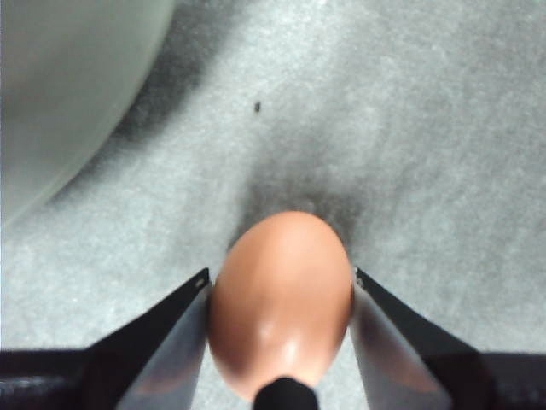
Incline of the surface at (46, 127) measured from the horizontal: 41°
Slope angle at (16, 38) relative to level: 6°
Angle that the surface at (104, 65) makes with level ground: 39°
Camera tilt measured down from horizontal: 85°
